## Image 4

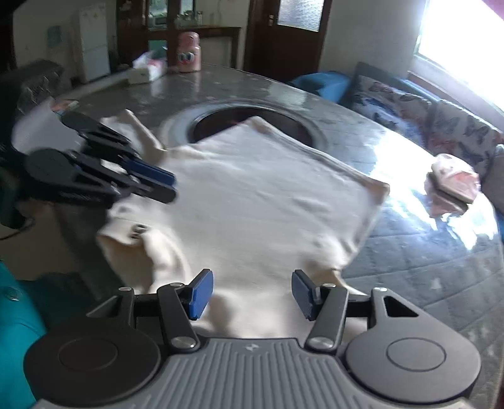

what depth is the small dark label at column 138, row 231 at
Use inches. 8.6
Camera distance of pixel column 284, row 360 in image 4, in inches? 1.9
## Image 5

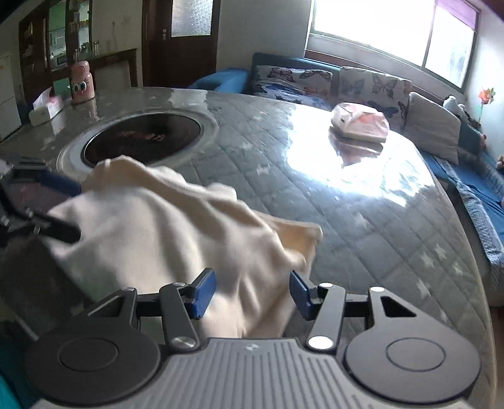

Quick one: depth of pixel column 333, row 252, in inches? 8.7
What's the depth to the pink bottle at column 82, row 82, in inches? 20.9
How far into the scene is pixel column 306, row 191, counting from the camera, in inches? 11.4
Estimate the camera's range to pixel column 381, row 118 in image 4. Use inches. 51.6
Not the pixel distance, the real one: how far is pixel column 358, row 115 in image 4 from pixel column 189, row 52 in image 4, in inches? 22.7
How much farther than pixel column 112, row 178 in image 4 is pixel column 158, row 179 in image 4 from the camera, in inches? 1.9
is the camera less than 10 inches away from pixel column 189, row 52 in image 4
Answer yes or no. no
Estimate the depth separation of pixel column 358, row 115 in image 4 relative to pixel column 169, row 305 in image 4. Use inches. 18.7
